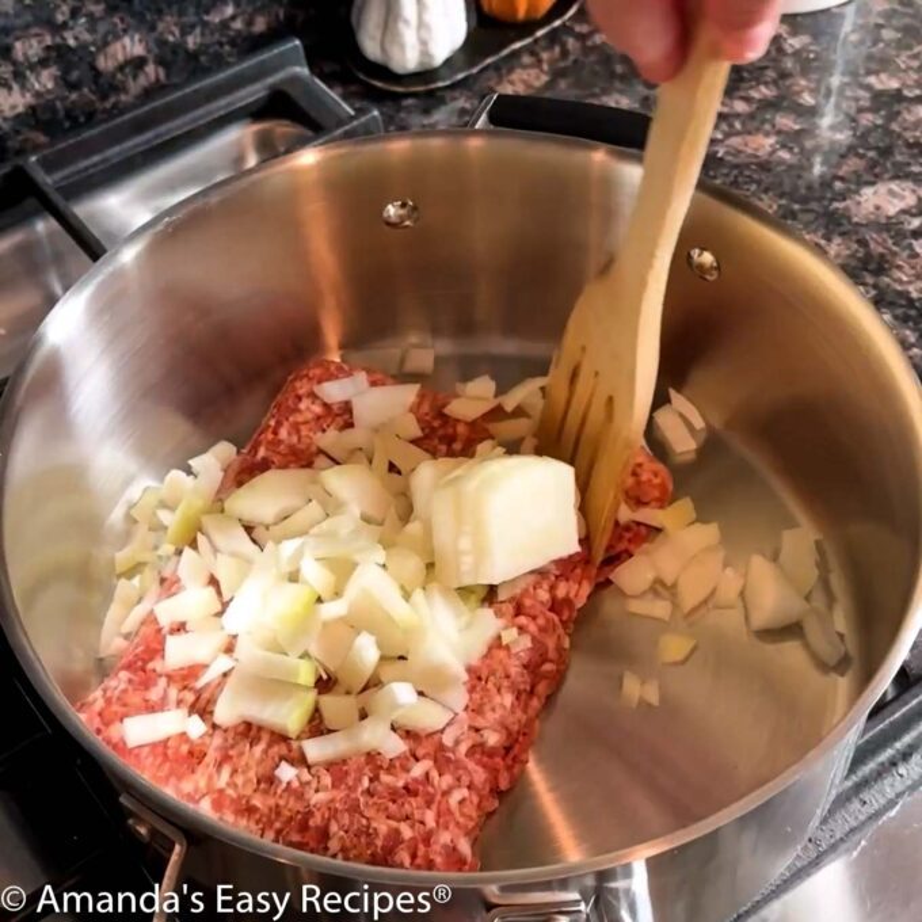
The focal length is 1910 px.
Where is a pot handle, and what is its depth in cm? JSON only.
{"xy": [564, 119], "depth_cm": 70.7}
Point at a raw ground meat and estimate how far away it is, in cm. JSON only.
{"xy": [368, 788], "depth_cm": 60.8}
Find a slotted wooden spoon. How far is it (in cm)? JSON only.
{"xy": [632, 301], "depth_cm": 63.7}
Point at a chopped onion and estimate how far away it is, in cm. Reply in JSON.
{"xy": [265, 704], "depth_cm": 62.4}
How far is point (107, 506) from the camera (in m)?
0.687
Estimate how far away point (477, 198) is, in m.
0.706
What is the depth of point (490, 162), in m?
0.694
